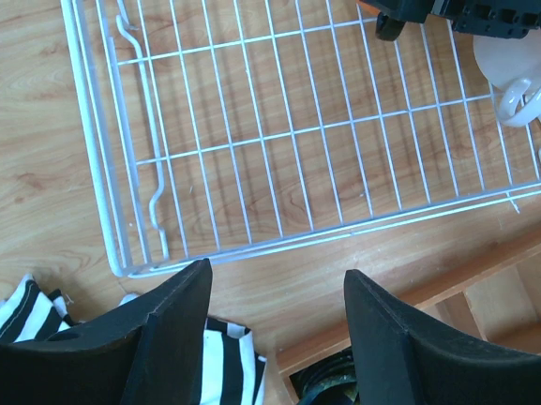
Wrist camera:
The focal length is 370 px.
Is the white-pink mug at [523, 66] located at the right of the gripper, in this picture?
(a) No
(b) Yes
(b)
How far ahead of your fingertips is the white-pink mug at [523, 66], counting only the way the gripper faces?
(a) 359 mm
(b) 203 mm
(b)
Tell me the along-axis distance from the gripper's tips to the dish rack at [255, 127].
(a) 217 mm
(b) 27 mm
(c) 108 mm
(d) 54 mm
(a)
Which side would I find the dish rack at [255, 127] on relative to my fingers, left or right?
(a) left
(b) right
(a)
